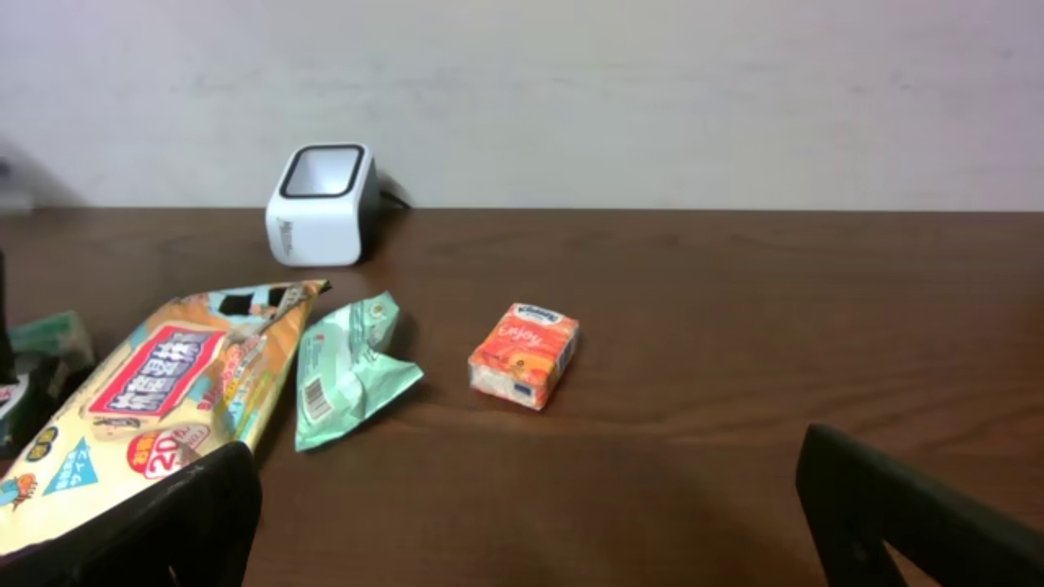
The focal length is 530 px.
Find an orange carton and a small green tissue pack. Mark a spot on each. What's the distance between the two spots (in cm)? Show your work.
Orange carton: pixel (519, 359), depth ≈ 33.2 cm
Small green tissue pack: pixel (353, 377), depth ≈ 31.0 cm
Difference across the image ≈ 9.8 cm
Depth difference = 33.2 - 31.0 = 2.2 cm
Distance = √(difference across the image² + depth difference²) = √(9.8² + 2.2²) = 10.0 cm
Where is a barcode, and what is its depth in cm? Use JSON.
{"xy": [317, 406], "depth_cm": 31.0}
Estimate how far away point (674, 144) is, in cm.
56.3
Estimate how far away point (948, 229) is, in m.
0.536
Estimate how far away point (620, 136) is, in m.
0.563
